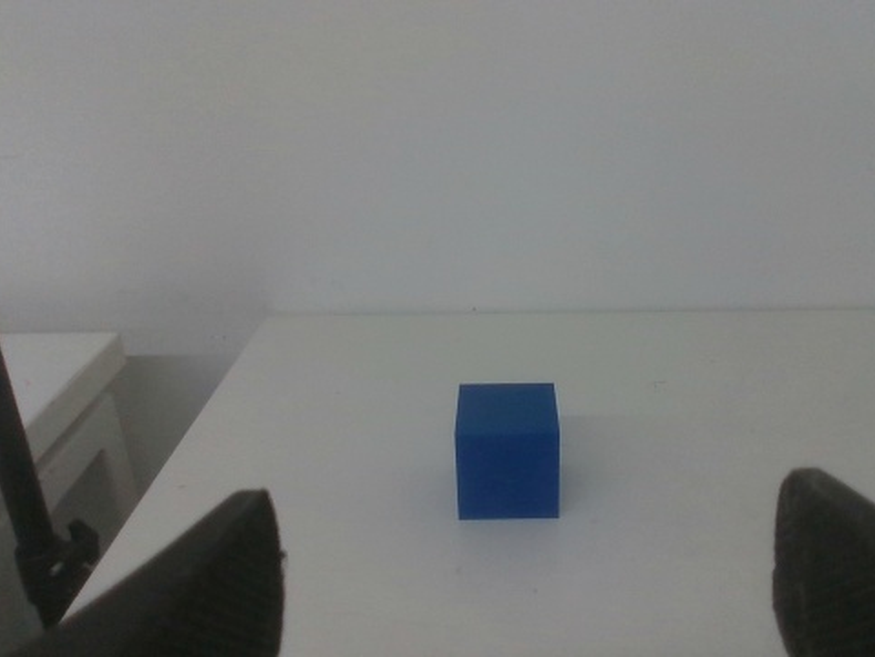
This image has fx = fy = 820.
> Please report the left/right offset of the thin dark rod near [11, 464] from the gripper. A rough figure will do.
11 in left.
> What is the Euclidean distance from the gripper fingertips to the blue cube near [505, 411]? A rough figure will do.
12 in.
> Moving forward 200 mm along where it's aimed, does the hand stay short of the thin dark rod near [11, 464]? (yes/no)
Yes.
